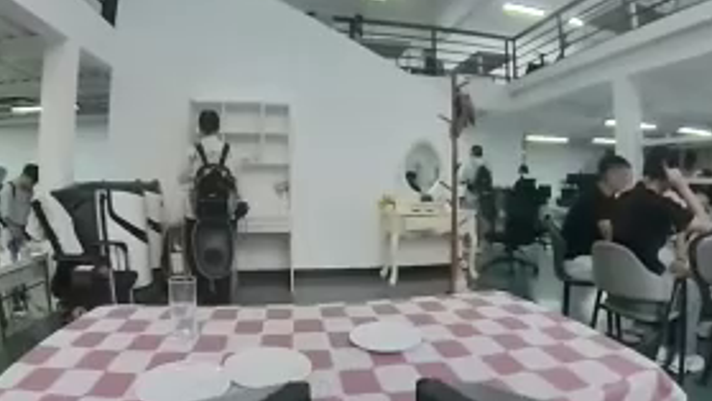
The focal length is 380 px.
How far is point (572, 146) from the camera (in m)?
7.327
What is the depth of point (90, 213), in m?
2.554
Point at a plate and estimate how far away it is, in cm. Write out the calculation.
Position in the image: (253, 369)
Opposite edges: (225, 367), (310, 367)
Size in pixels = 310 - 225 = 85 px
Physical size ~ 14.9 cm
Depth = focal length * physical size / size in pixels = 380 * 14.9 / 85 = 66.6 cm
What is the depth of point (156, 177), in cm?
382.9
